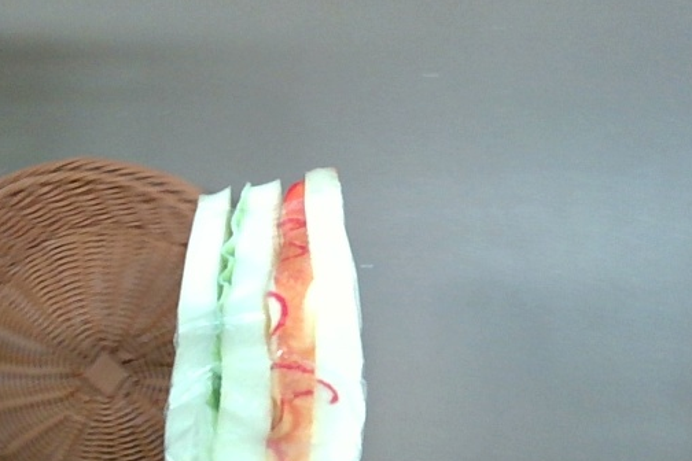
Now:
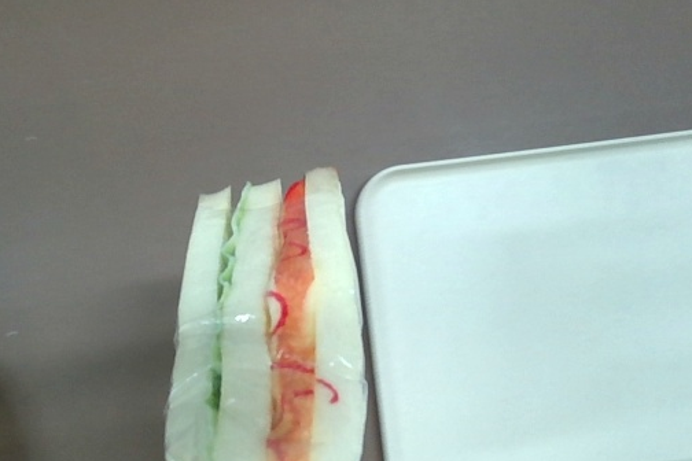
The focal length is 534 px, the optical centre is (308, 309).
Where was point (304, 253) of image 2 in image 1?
moved
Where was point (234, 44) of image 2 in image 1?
[667, 8]
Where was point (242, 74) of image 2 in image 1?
[668, 41]
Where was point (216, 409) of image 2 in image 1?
moved
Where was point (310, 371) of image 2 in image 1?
moved
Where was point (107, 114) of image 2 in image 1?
[515, 61]
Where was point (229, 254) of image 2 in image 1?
moved
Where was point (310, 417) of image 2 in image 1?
moved
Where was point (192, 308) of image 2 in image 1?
moved
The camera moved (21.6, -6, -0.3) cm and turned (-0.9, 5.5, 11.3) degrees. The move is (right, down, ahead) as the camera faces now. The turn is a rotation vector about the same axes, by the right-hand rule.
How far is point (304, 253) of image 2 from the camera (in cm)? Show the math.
Match in image 1: it moved, so can't triangulate
Depth by eye ≈ 13.6 cm
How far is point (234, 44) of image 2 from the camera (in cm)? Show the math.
Match in image 1: (667, 8)
Lens distortion: small
Without the rotation = (667, 8) rotated by (0.9, -5.5, -11.3) degrees = (538, -44)
Shift in x = 538 - 234 = 304 px
Pixels from centre = 538 - 308 = 230 px
Depth = (focal length * move right - pixels from centre * move ahead) / shift = (534 * 21.6 - 230 * (-0.3)) / 304 = (11534.4 - (-69)) / 304 = 11603.4 / 304 = 38.2 cm
